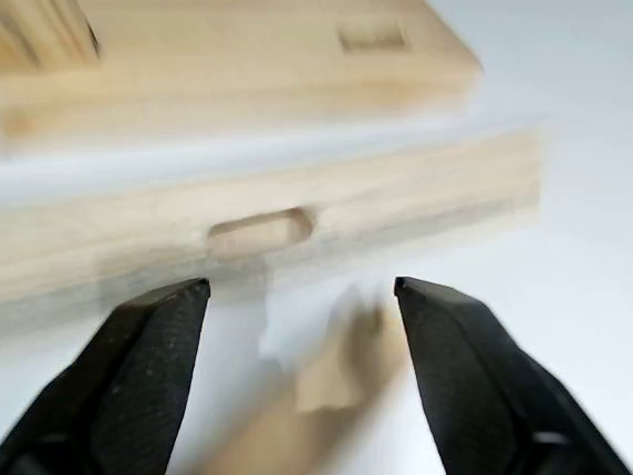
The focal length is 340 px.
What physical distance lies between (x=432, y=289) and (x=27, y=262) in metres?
0.114

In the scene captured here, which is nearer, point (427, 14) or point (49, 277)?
point (49, 277)

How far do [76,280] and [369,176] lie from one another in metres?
0.104

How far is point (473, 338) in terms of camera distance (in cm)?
6.2

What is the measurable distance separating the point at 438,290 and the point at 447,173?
7.8 centimetres

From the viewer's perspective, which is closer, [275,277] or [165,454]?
[165,454]

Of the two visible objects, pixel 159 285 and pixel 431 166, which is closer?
pixel 159 285

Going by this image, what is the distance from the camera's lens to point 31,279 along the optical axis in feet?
0.315

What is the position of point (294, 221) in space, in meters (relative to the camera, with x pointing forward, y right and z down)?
(0.120, -0.008, -0.005)

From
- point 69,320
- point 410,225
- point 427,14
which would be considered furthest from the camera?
point 427,14

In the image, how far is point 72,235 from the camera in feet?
0.334

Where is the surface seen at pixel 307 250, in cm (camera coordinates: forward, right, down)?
(11.5, -0.3, 0.5)

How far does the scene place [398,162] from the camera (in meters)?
0.141

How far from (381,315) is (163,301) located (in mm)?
69

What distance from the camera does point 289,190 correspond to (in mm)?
126

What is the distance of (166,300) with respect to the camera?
0.075 m

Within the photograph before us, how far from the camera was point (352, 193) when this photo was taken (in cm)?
13.0

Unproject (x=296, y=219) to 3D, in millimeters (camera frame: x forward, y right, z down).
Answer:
(120, -7, -6)

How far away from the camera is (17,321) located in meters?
0.087

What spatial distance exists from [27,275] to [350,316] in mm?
97

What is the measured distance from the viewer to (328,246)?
4.59 inches

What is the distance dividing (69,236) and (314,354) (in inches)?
3.28

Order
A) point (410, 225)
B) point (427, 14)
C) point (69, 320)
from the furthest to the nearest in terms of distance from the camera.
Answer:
point (427, 14), point (410, 225), point (69, 320)
